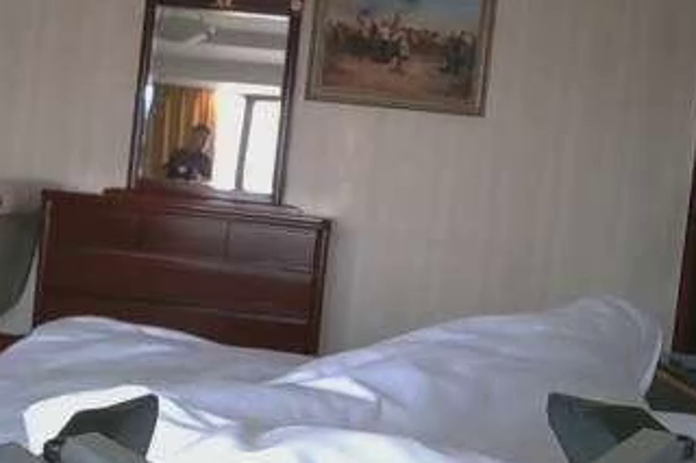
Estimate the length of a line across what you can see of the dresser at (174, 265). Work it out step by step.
Real size ≈ 109.2 cm
Opposite edges: (42, 250), (323, 282)
Apparent size = sqrt((323 - 42)^2 + (282 - 250)^2) = 283 px
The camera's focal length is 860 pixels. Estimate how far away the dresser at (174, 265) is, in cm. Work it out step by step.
Depth = focal length * real size / apparent size = 860 * 109.2 / 283 = 331.8 cm
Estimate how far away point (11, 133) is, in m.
3.77
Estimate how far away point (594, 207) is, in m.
3.66
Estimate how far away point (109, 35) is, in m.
3.74
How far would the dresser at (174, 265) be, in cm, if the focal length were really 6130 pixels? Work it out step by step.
Depth = focal length * real size / apparent size = 6130 * 109.2 / 283 = 2365.4 cm
